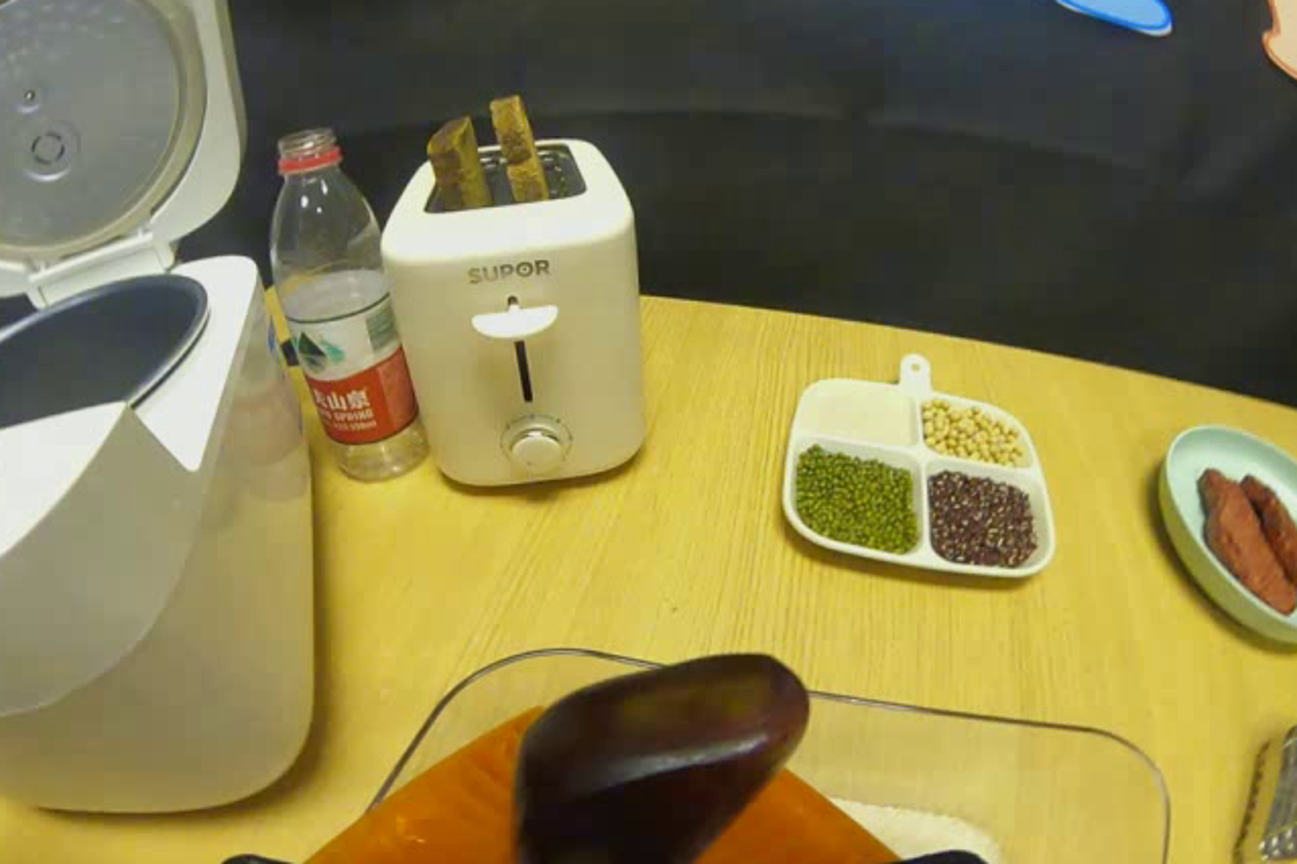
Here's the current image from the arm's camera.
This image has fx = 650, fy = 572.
How wide must the gripper open to fit around the white toaster at pixel (x=515, y=269)?
Answer:
approx. 112 mm
